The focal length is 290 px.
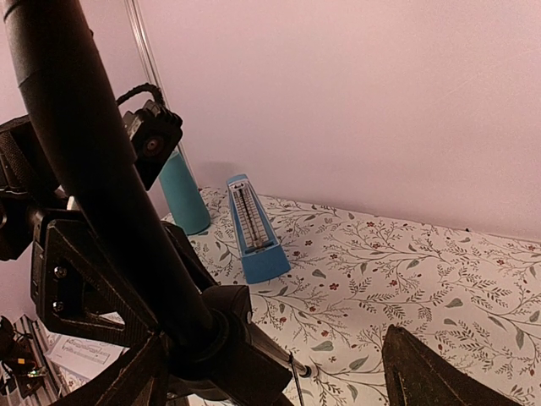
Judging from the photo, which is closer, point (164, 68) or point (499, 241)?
point (499, 241)

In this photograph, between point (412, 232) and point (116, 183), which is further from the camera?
point (412, 232)

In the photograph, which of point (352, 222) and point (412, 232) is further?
point (352, 222)

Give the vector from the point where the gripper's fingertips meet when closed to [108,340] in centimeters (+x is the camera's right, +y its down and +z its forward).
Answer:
(-8.2, 1.6, 2.1)

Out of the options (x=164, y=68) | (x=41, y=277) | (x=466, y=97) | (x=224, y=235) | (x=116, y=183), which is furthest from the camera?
(x=164, y=68)

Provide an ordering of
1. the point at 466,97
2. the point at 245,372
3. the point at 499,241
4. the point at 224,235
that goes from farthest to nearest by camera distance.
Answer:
1. the point at 224,235
2. the point at 499,241
3. the point at 466,97
4. the point at 245,372

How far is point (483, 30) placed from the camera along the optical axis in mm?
329

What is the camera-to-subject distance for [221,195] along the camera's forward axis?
91.7 cm

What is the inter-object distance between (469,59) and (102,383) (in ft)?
1.891

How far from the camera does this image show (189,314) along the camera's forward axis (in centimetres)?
9.3

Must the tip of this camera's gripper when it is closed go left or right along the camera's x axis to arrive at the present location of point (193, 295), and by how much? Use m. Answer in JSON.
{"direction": "left", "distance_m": 0.028}

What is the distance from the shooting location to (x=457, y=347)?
1.055 feet

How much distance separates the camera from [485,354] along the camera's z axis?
0.292m

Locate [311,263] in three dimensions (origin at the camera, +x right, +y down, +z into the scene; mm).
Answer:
(79, 123, 563)

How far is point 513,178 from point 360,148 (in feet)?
1.096

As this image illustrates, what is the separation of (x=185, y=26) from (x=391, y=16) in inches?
21.62

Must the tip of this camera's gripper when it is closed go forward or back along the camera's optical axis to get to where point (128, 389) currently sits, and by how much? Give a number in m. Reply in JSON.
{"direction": "back", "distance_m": 0.028}

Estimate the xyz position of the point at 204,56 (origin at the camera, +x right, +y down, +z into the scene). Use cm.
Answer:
(-18.1, -39.3, 69.8)

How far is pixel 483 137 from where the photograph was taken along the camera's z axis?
42.3 cm

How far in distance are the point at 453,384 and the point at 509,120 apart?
53.1 cm

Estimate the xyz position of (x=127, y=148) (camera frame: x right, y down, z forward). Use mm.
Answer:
(-39, -14, 71)

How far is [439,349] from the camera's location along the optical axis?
0.330 metres

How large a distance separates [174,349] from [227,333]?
23 millimetres

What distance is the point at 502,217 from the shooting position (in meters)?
0.464

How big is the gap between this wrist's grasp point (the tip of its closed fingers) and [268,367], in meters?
0.013

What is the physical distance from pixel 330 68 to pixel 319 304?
1.490 ft

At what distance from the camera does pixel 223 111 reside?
0.769m
